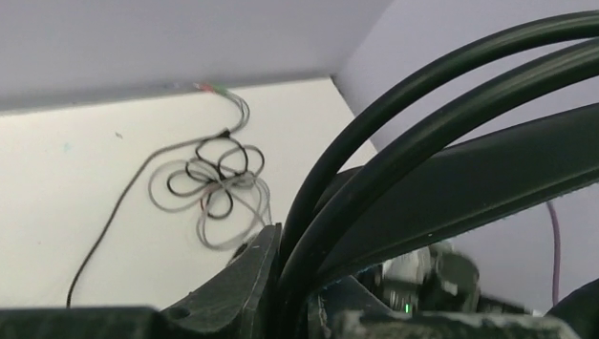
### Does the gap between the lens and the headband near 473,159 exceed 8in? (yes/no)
no

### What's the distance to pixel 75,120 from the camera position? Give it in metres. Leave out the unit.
0.714

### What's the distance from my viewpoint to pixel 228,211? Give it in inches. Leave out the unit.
29.6

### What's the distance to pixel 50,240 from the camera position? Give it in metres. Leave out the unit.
0.595

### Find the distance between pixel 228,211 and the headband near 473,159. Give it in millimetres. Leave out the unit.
686

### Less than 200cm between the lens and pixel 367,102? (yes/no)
yes

